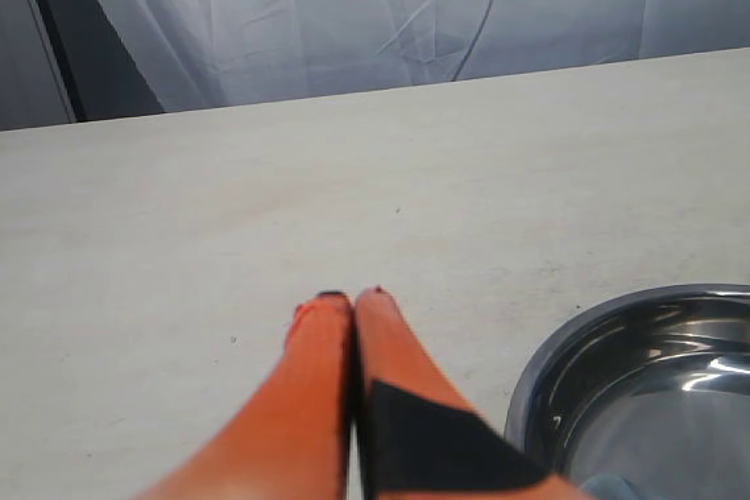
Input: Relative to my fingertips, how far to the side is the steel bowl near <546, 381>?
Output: Right: 0.092 meters
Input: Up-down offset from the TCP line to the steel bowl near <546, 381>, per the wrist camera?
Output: Down: 0.128 meters
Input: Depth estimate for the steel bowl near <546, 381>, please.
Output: 0.304 meters
